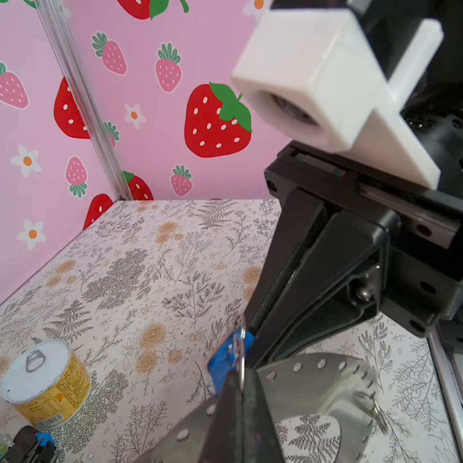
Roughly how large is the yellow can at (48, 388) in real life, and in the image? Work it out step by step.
Physical size ≈ 9.4 cm
Opposite edges: (23, 354), (70, 418)
Size in the image = √((70 − 23)² + (418 − 354)²) = 79 px
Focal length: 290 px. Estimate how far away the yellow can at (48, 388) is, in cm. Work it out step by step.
Distance from the camera = focal length × physical size / size in the image = 290 × 9.4 / 79 = 34.5 cm
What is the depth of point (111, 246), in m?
0.649
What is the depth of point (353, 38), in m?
0.066
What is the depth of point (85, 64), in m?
0.716
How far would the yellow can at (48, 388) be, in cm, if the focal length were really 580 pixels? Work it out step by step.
Distance from the camera = focal length × physical size / size in the image = 580 × 9.4 / 79 = 69.0 cm
